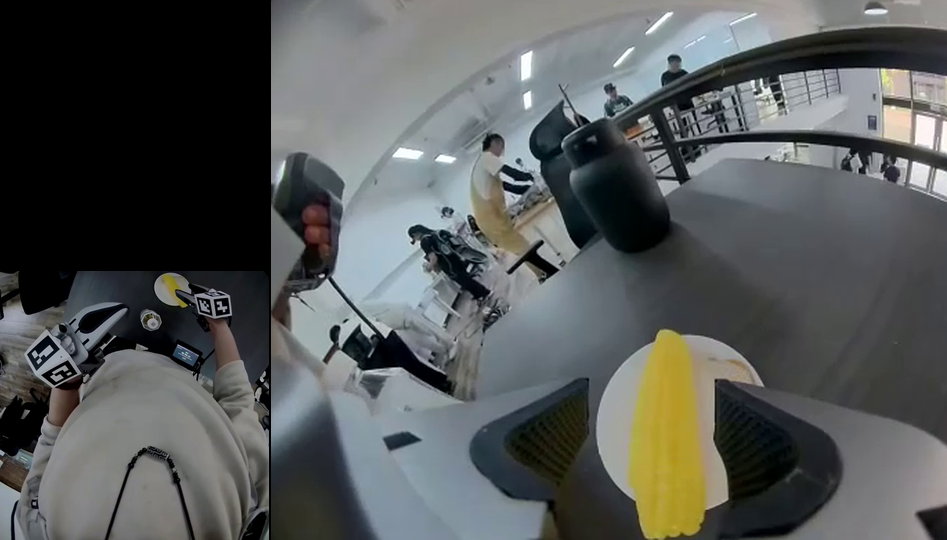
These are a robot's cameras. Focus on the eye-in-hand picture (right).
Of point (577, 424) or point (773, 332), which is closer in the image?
point (577, 424)

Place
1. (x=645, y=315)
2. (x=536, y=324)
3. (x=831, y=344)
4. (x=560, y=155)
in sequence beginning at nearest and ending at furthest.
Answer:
(x=831, y=344) → (x=645, y=315) → (x=536, y=324) → (x=560, y=155)

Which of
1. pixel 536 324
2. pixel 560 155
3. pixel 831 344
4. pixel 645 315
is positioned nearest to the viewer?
pixel 831 344

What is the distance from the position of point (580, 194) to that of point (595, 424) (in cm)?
31.5

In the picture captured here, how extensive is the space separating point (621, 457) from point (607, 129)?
1.274 ft

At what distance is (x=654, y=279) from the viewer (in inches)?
11.34

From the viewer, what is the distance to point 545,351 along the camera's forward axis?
0.316 meters

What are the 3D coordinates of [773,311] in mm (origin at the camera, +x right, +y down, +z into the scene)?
(155, 38, 157)

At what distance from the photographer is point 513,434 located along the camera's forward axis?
0.156 feet

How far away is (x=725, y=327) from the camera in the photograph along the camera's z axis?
0.178 m

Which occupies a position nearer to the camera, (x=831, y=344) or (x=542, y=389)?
(x=542, y=389)

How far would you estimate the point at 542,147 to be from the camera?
0.895m

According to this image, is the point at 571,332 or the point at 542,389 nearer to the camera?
the point at 542,389

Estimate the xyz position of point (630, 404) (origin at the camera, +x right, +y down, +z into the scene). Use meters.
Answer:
(0.016, 0.124, 0.171)

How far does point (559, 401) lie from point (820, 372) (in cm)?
18.4

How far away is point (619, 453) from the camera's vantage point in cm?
14.1

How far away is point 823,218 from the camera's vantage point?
18.3cm

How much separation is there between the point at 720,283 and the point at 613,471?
0.721 ft

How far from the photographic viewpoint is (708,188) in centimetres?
39.0

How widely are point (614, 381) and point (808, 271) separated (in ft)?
0.773

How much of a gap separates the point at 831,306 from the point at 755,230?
14.8cm

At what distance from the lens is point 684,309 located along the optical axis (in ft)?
0.731

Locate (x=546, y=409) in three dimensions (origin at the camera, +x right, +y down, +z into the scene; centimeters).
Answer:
(-2.2, 4.6, 6.2)
